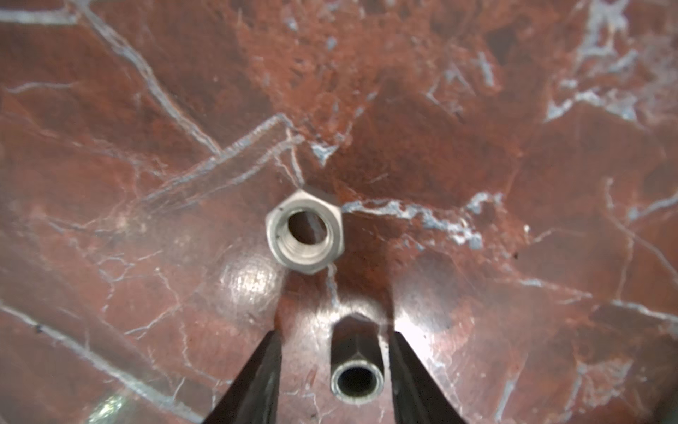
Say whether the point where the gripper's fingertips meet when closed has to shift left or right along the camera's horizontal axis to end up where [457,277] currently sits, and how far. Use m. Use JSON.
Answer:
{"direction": "right", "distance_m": 0.047}

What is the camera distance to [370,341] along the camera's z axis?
9.7 centimetres

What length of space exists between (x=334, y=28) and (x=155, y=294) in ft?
0.359

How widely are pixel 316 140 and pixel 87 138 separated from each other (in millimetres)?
75

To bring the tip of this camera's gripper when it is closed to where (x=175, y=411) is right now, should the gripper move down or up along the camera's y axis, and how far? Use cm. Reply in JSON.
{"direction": "down", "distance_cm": 3.6}

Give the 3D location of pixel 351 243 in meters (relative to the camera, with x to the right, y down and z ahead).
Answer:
(0.005, 0.011, 0.088)

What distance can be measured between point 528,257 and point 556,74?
0.190 feet

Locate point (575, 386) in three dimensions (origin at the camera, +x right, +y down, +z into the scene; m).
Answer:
(0.106, 0.073, 0.106)

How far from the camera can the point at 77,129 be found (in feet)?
0.252

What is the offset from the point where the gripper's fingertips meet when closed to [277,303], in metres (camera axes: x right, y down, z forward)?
(-0.023, -0.017, 0.000)

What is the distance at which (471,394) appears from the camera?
0.108m

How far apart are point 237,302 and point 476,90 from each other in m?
0.109

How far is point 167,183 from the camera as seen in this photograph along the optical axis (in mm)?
82

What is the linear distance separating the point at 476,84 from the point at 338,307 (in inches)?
3.40

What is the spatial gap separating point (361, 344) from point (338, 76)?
0.296ft

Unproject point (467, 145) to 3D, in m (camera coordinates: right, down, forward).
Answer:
(0.043, -0.020, 0.078)

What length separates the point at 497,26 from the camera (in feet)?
0.228

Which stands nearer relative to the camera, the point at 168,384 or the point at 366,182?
the point at 366,182

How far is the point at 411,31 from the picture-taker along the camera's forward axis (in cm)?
7.0

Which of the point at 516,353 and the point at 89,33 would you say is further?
the point at 516,353

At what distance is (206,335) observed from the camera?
99mm

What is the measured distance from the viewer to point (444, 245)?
0.088 m

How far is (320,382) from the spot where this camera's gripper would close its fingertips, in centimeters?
2.4

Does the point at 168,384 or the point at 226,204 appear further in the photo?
the point at 168,384

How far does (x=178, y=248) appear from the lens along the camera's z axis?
0.088m
